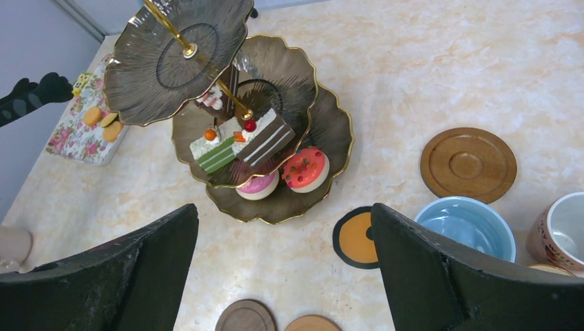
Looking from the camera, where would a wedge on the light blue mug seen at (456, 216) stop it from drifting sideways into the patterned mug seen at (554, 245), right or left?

right

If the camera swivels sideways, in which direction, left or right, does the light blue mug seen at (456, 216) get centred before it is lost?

right

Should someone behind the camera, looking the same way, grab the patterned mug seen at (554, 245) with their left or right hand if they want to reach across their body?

left

